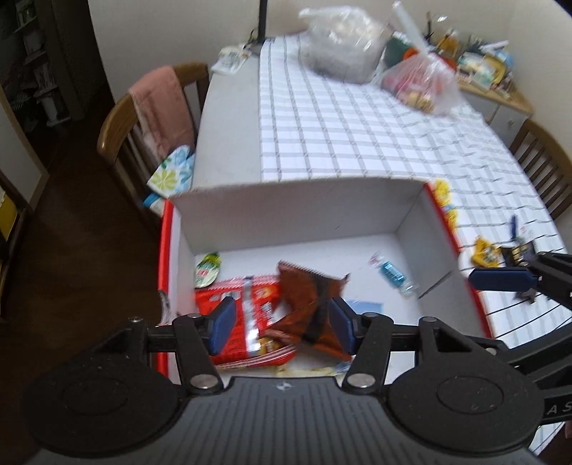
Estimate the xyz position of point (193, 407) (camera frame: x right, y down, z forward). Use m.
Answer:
(-0.021, 0.039, 0.050)

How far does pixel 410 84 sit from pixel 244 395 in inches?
27.31

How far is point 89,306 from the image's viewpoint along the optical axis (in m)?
0.935

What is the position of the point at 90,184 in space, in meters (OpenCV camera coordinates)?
(-1.196, -0.333, 1.327)

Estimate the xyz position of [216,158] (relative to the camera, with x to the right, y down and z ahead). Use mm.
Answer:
(-108, -128, 411)

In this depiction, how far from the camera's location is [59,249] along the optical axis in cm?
107.1

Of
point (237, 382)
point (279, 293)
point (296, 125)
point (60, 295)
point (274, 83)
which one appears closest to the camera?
point (237, 382)

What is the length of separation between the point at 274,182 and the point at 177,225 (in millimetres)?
99

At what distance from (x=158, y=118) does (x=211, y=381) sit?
2.337 feet

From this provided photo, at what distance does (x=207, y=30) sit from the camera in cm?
70.1

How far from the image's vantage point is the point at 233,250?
0.321m

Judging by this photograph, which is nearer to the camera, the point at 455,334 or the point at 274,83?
the point at 455,334

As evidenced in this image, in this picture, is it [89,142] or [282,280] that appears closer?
[282,280]

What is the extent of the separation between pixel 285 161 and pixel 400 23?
43.2 cm

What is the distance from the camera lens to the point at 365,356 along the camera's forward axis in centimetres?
7.0

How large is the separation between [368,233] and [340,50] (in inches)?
19.25

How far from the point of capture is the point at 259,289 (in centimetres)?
27.0

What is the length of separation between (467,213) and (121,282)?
1230 millimetres

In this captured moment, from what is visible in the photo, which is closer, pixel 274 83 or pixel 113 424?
pixel 113 424

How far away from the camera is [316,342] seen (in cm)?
22.4

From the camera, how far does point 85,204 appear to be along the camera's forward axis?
1242 mm

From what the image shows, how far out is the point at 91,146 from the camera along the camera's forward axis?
153.6cm

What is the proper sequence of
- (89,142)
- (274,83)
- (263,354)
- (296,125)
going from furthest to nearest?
(89,142)
(274,83)
(296,125)
(263,354)
